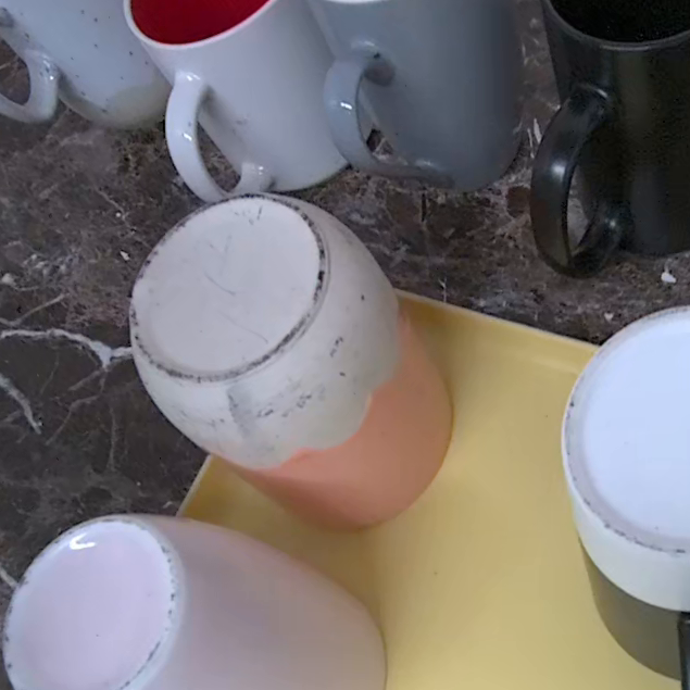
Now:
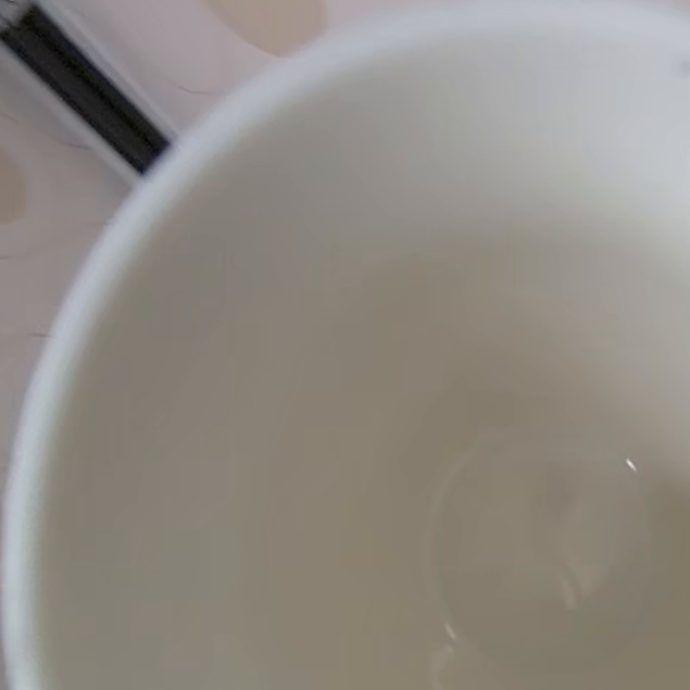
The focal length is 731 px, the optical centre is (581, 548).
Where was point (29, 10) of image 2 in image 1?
out of view
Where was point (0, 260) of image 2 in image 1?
out of view
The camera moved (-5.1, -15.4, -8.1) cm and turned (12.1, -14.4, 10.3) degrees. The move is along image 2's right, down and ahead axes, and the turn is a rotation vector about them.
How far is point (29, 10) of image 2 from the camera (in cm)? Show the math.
Match in image 1: out of view, so can't triangulate
Depth ≈ 54.2 cm
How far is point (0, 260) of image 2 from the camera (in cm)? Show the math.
Match in image 1: out of view, so can't triangulate
Depth ≈ 56.9 cm
